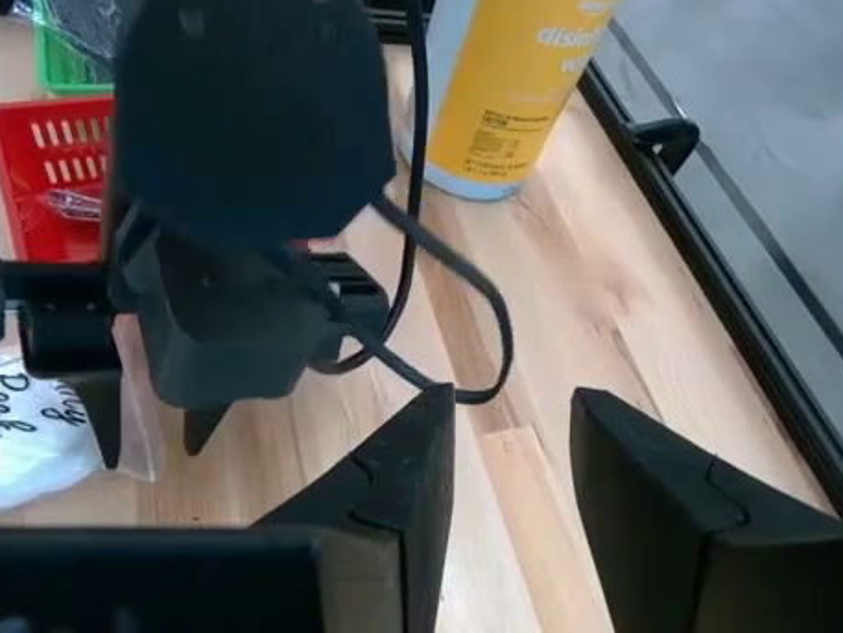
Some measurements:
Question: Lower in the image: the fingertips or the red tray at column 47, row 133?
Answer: In the image, the fingertips appear lower than the red tray at column 47, row 133.

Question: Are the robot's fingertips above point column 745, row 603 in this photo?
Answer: Yes.

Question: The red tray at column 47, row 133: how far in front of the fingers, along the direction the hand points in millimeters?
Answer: The forward offset of the red tray at column 47, row 133 from the gripper's fingertips along the approach axis is 247mm.

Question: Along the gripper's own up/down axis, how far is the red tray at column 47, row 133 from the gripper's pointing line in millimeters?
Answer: The up/down offset of the red tray at column 47, row 133 from the tool axis, in the gripper's frame, is 29mm up.

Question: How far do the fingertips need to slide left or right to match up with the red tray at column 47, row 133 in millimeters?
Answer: Measured left/right from the fingertips, the red tray at column 47, row 133 sits 239mm to the left.

